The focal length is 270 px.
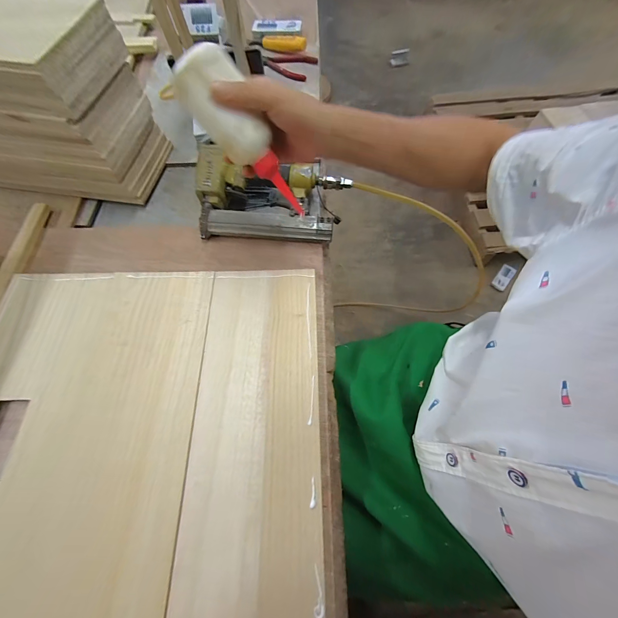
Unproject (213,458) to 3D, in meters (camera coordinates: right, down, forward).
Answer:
(-0.107, 0.168, 0.308)

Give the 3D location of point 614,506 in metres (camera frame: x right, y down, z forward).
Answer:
(0.160, 0.103, 0.144)

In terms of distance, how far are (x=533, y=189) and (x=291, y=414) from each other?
337 mm

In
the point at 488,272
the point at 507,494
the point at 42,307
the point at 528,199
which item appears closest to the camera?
the point at 507,494

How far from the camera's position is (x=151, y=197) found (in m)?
0.506

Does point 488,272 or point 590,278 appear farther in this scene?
point 488,272

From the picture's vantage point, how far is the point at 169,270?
0.428 metres

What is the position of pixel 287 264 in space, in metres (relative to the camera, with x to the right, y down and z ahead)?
(-0.033, -0.069, 0.430)

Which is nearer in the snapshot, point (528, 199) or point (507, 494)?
point (507, 494)

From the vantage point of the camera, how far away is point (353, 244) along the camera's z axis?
1.279 meters

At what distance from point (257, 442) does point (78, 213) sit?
51.3 cm

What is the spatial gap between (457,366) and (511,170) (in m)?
0.220

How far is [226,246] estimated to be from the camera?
446 millimetres

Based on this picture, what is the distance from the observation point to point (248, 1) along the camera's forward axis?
0.787 metres

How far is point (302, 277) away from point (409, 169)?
0.195 m

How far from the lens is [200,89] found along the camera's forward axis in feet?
0.824

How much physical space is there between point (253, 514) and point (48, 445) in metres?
0.259

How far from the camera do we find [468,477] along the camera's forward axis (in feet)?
0.786

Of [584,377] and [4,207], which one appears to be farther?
[4,207]

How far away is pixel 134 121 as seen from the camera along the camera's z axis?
17.39 inches

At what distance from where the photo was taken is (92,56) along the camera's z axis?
0.355m

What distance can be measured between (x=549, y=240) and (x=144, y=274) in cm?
49.0

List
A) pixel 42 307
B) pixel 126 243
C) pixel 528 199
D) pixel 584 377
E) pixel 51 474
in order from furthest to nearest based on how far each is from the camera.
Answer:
pixel 126 243, pixel 42 307, pixel 51 474, pixel 528 199, pixel 584 377
